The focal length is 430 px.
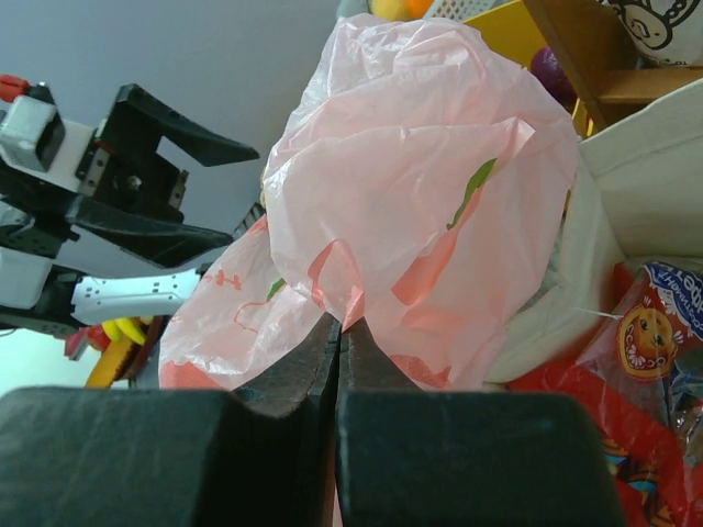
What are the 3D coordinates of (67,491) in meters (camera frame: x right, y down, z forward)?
(-0.020, 0.016, 0.030)

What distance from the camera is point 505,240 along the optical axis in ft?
0.51

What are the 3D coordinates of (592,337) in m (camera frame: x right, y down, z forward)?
(0.122, 0.040, 0.224)

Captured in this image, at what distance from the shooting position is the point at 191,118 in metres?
0.78

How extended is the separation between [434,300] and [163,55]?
2.449ft

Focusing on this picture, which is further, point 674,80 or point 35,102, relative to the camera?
point 35,102

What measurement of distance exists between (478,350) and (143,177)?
362 millimetres

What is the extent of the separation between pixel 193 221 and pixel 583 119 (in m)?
0.77

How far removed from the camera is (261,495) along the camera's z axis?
4.8 cm

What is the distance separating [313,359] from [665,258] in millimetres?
243

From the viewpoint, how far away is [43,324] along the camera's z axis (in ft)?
2.06

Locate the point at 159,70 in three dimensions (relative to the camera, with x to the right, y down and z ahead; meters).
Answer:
(-0.334, -0.318, 0.714)

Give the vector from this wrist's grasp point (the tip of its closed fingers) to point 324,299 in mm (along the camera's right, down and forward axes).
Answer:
(-5, -7, -18)

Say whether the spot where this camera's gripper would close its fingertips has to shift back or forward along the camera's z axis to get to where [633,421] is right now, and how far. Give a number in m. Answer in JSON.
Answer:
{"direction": "forward", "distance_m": 0.067}

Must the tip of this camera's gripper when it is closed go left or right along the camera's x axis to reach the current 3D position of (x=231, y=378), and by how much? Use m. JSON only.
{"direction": "left", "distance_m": 0.049}

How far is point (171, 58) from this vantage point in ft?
2.33

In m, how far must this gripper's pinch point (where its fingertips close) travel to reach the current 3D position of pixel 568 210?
0.11

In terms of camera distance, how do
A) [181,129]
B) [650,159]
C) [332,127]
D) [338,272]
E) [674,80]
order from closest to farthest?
1. [338,272]
2. [332,127]
3. [650,159]
4. [674,80]
5. [181,129]

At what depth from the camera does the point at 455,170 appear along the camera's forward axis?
140 millimetres

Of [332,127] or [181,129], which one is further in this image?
[181,129]

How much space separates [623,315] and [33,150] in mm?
398

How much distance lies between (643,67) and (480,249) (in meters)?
0.24

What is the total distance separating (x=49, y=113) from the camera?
0.32m

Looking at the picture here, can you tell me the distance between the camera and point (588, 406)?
219 millimetres

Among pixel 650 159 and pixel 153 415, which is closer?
pixel 153 415

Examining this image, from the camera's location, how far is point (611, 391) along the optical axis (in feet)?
0.71

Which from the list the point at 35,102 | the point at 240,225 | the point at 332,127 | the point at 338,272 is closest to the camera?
the point at 338,272
